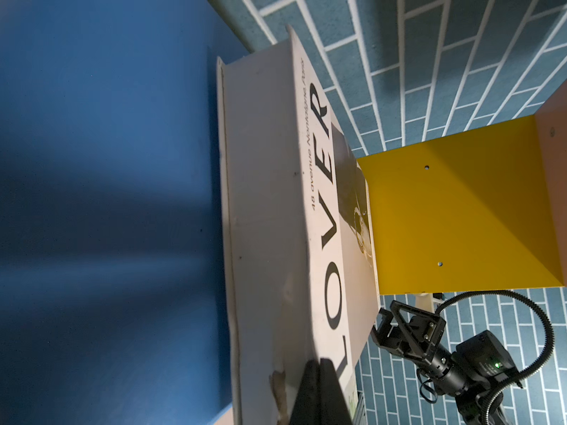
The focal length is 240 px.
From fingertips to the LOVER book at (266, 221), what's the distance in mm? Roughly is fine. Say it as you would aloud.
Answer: sixty-one millimetres
